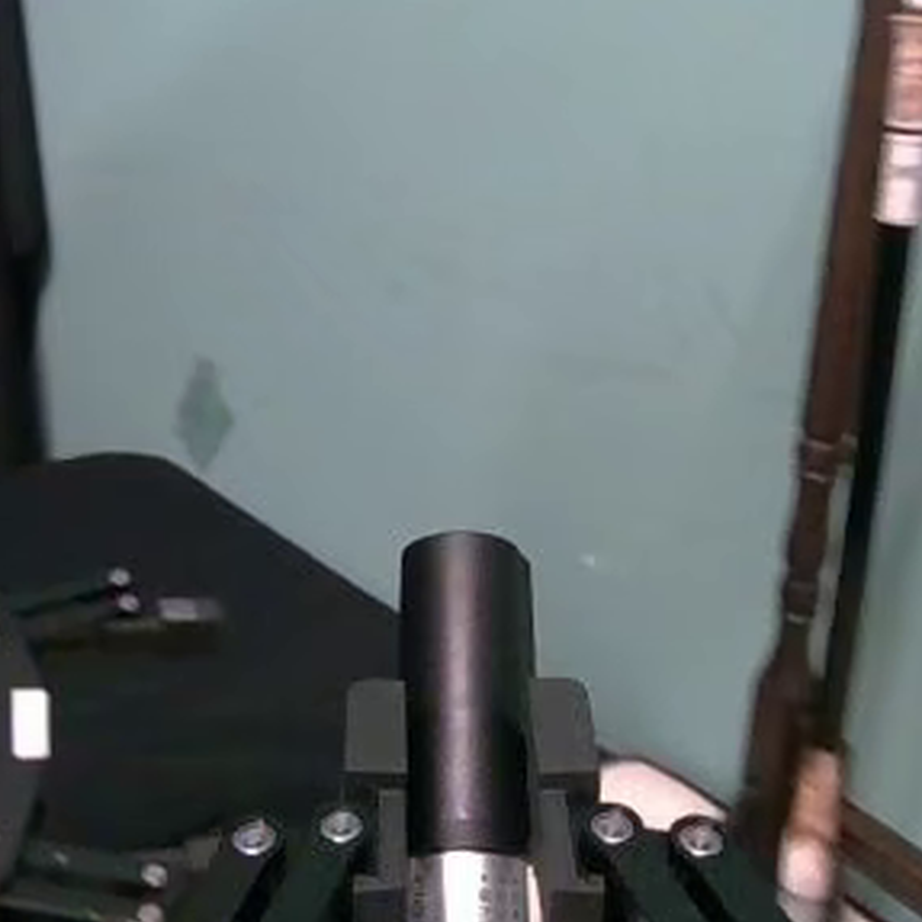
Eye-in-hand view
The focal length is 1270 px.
The cap is approximately 16 millimeters in width.
Physically, the cap is about 40 millimeters in length.
From where the picture was taken, the cap is about 162 millimeters away.
